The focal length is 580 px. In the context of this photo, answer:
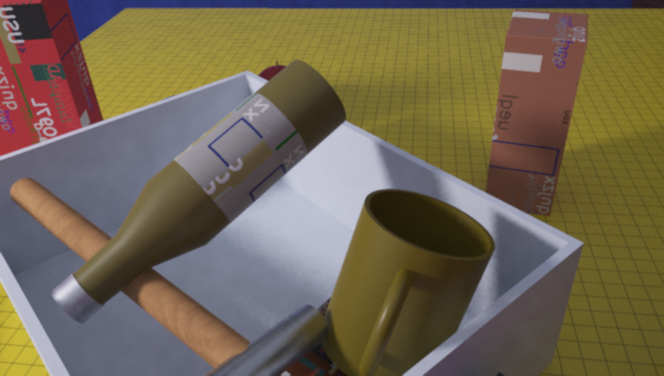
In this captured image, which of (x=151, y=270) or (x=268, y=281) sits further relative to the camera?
(x=268, y=281)

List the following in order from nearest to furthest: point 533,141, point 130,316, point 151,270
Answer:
point 151,270
point 130,316
point 533,141

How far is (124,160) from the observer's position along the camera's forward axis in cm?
57.5

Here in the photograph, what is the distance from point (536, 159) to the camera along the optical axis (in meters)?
0.561

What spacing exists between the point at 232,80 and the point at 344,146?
165 mm

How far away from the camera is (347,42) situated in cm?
102.0

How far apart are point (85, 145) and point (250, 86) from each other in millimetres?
182

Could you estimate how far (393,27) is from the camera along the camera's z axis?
42.21 inches

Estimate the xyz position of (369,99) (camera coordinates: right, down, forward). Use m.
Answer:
(0.055, -0.128, 0.832)

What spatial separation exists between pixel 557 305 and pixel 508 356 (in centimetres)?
5.4

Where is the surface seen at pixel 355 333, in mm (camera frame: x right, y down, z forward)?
(15, 89, 352)

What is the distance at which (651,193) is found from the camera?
616 mm

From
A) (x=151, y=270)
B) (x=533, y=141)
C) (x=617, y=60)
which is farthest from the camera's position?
(x=617, y=60)

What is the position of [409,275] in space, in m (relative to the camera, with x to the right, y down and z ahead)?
(0.043, 0.048, 0.317)

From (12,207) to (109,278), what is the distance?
0.681 ft

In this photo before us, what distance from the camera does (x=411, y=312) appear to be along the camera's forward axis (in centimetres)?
33.4

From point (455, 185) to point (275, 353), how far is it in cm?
19.0

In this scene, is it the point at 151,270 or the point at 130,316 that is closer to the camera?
the point at 151,270

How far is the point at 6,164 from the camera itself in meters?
0.502

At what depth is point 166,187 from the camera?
0.381 metres

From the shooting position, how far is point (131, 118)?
1.839 ft

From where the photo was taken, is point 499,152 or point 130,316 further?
point 499,152

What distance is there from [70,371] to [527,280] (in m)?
0.352
